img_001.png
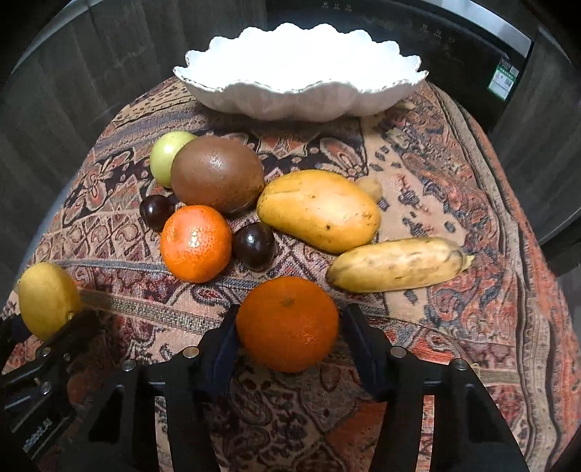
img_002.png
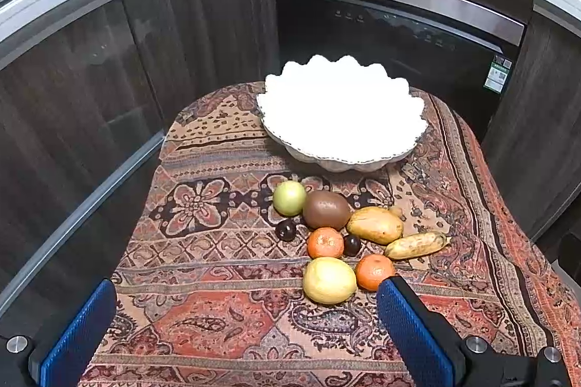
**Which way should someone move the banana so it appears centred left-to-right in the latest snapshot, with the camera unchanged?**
left

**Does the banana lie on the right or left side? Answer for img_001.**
right

